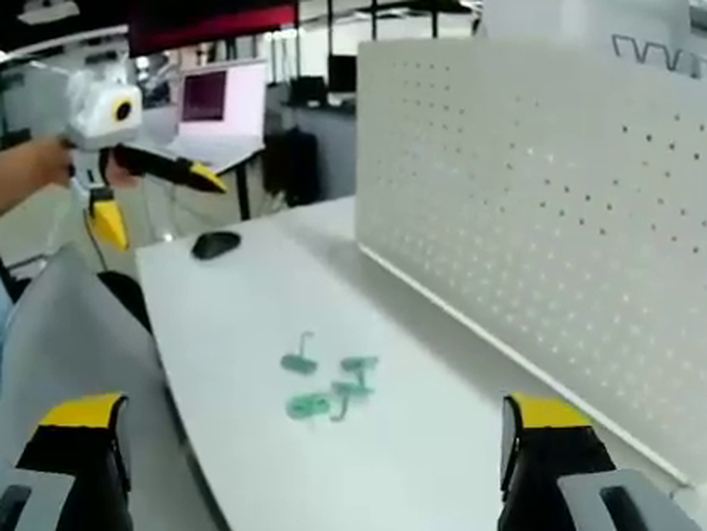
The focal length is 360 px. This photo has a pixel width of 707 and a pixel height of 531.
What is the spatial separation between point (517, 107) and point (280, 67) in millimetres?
5555

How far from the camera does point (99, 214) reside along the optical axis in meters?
0.241

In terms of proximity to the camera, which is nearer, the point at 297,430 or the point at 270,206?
the point at 297,430

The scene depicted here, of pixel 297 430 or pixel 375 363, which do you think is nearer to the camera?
pixel 297 430

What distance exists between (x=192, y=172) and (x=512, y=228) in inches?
14.39

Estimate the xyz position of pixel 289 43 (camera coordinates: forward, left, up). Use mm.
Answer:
(4659, 919, 3377)

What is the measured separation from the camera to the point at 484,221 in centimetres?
42.2

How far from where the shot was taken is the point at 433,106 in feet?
1.407

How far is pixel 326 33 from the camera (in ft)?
14.362

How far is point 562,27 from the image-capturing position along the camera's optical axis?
5.901 ft

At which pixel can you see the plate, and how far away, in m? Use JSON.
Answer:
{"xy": [597, 221], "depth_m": 0.297}

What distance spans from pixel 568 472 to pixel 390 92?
0.516m

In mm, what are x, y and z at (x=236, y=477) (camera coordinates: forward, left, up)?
(283, 103, -203)

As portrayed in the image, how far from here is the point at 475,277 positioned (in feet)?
1.505

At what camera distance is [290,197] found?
283.6 centimetres

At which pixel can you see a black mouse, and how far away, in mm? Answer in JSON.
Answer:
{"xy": [216, 245], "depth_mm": 629}

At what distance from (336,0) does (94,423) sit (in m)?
5.608

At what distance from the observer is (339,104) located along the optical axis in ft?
9.123

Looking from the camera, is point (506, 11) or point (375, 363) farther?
point (506, 11)
